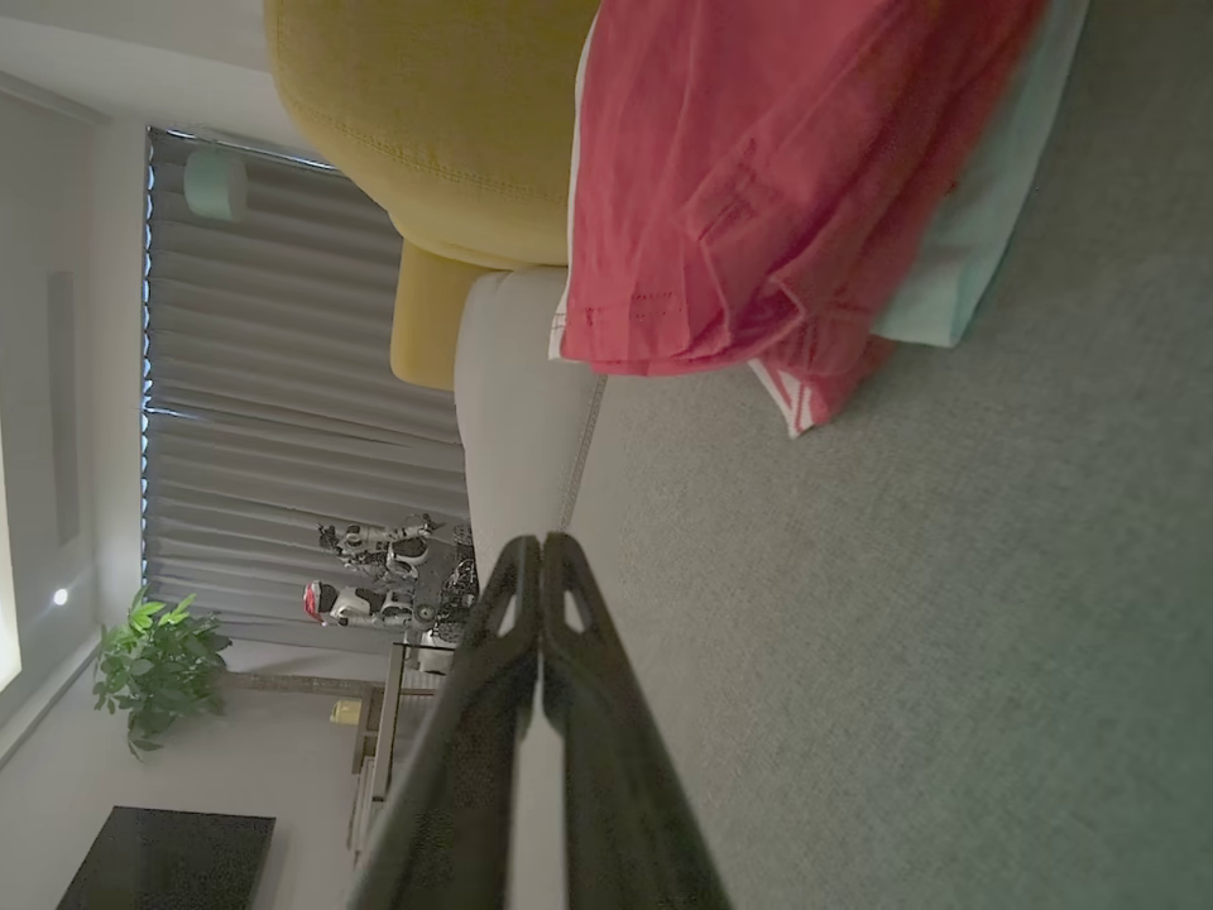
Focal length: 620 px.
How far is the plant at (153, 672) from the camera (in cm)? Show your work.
Real span ~ 74.3 cm
Edge pixels: (107, 709), (218, 621)
Span in the image = sqrt((218 - 107)**2 + (709 - 621)**2) = 142 px
Depth = focal length * real span / span in the image = 620 * 74.3 / 142 = 324.4 cm
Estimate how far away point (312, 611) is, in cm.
391.4
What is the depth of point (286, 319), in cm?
360.4
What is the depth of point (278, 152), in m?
3.173
